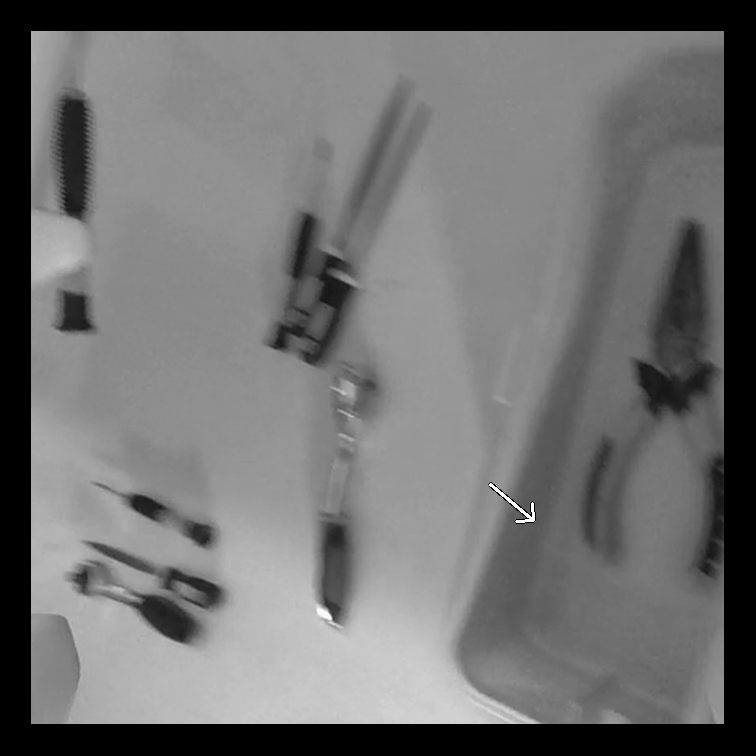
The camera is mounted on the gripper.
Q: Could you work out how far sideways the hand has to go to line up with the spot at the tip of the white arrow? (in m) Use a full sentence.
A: The lateral shift required before the jaws line up with the spot at the tip of the white arrow is 0.066m to the right.
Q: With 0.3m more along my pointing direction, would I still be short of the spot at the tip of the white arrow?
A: no
